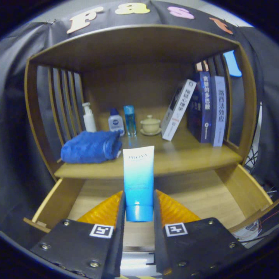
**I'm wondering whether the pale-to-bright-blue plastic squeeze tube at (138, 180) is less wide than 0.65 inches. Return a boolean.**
False

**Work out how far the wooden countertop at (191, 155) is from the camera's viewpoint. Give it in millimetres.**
335

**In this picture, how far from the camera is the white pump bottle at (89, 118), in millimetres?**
465

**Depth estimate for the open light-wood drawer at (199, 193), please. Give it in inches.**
12.6

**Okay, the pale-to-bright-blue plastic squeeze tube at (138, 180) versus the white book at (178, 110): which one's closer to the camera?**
pale-to-bright-blue plastic squeeze tube

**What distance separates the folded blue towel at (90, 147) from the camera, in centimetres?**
32.2

